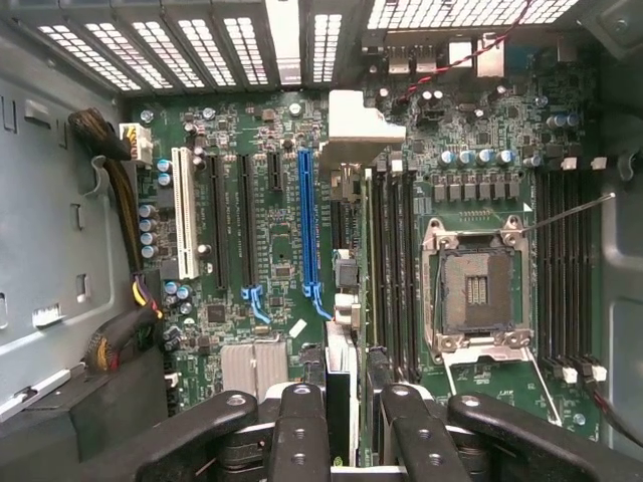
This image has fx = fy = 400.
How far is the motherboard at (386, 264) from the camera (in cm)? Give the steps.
Real size: about 30.0 cm
Opposite edges: (164, 289), (594, 241)
Size in pixels = sqrt((594 - 164)^2 + (289 - 241)^2) = 433 px
Depth = focal length * real size / size in pixels = 400 * 30.0 / 433 = 27.7 cm
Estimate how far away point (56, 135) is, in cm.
19.7
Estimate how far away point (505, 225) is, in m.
0.276
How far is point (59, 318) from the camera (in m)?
0.190
